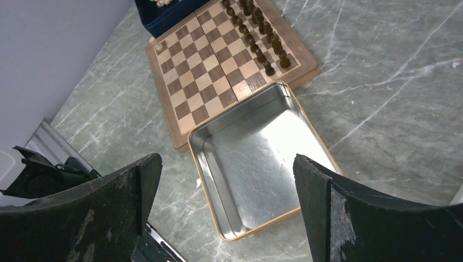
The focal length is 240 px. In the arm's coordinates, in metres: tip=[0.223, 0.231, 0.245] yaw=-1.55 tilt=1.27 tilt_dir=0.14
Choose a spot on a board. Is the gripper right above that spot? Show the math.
Board: at (208, 71)
Where the gripper would land: (289, 197)
Error right in the picture ≈ -0.131 m
Error up in the picture ≈ 0.239 m
Picture right, in the arm's axes = (cos(yaw), sin(yaw)) = (cos(-1.55), sin(-1.55)) = (0.021, -1.000)
Picture up, in the arm's axes = (-sin(yaw), cos(yaw)) = (1.000, 0.021)
Move = error right × picture right + error up × picture up = -0.131 × (0.021, -1.000) + 0.239 × (1.000, 0.021) = (0.236, 0.136) m
Goal = tip + move = (0.223, 0.231) + (0.236, 0.136) = (0.459, 0.367) m
Distance to move = √(0.236² + 0.136²) = 0.272 m
Lined up (within 0.02 m)? 0.272 ≥ 0.02, so no
